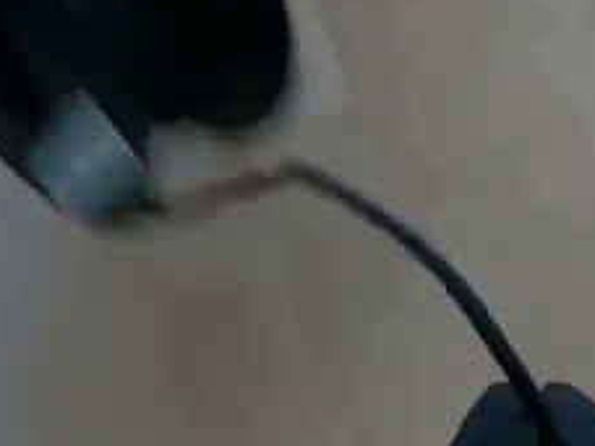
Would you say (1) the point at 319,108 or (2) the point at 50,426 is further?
(1) the point at 319,108

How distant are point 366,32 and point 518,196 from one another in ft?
0.355

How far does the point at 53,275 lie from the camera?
31.7 centimetres

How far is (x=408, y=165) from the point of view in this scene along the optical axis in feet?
1.002

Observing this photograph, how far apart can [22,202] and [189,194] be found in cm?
6.6

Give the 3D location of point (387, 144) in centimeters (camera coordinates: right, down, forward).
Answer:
(3.4, -2.9, 31.4)

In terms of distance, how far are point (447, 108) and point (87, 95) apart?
19.9 centimetres

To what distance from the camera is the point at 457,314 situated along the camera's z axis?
0.263m

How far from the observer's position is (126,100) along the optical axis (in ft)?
0.470

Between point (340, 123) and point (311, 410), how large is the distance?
0.118 metres

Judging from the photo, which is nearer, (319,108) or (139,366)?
(139,366)

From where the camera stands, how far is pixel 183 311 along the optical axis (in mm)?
292

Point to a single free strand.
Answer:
(442,272)

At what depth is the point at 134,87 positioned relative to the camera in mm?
144

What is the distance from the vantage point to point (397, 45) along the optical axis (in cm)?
34.5

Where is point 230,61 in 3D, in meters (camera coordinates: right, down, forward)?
(-0.010, -0.027, 0.150)

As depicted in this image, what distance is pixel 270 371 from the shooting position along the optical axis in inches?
10.59

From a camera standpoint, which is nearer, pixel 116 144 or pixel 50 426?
pixel 116 144
